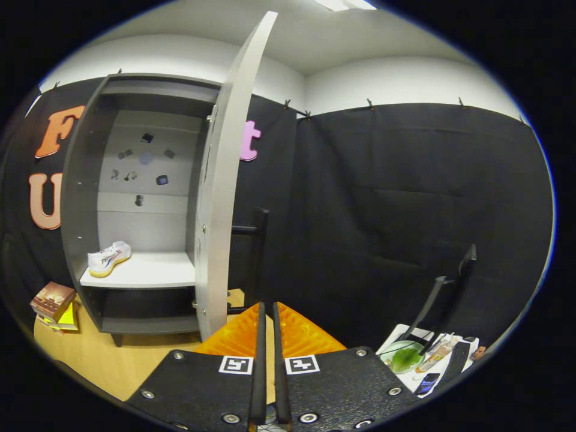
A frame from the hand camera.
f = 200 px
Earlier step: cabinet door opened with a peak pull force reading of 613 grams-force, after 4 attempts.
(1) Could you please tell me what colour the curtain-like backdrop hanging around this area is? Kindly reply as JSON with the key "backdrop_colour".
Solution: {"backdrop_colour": "black"}
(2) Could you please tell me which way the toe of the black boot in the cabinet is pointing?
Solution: It's a white shoe, not a black boot; its toe points left.
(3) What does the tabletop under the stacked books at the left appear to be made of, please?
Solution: Wood, or a wood-look laminate.
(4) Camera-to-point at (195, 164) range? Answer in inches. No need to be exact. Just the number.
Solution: 23
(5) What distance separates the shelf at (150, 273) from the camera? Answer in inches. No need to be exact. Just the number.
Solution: 16
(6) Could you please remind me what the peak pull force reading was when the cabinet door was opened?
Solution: 613 grams-force
